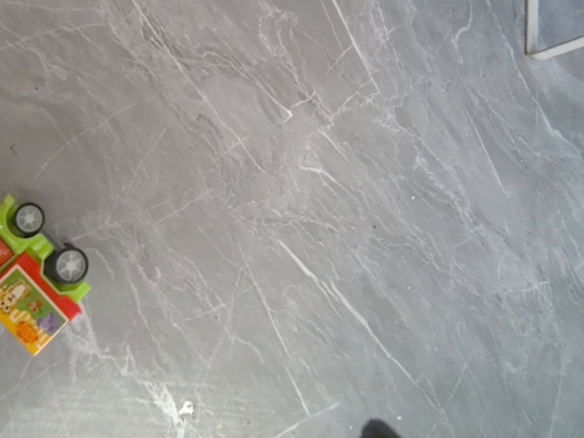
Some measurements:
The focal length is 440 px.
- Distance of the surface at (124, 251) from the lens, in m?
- 0.193 meters
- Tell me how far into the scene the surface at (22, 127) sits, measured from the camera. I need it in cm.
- 16.7 centimeters
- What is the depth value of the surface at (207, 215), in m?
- 0.219 meters
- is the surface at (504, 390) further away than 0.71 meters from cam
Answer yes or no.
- No
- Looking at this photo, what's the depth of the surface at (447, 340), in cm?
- 31.7 centimeters
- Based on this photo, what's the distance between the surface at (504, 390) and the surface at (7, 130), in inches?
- 13.5 inches
